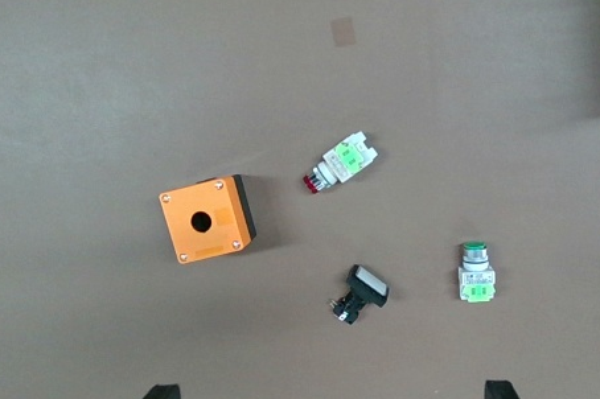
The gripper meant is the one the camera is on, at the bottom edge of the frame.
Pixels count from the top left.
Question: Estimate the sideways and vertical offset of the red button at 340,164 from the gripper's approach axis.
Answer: left 21 mm, up 64 mm

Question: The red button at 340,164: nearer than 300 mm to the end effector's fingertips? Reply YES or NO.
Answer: NO

